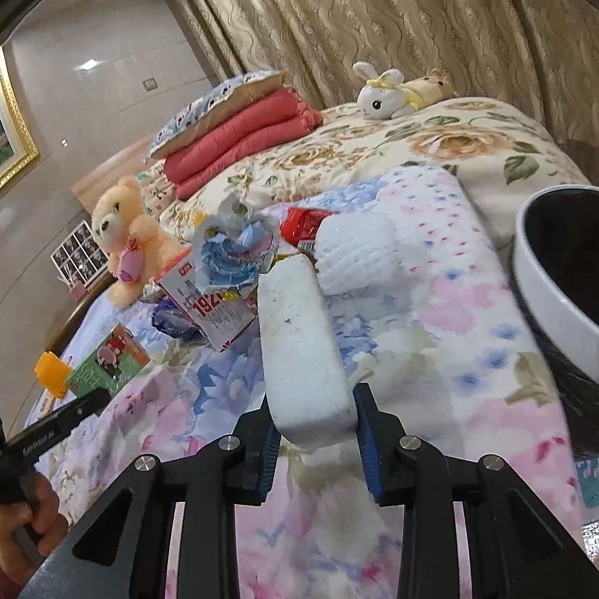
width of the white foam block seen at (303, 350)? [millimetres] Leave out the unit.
28
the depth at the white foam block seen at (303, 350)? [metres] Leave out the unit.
0.101
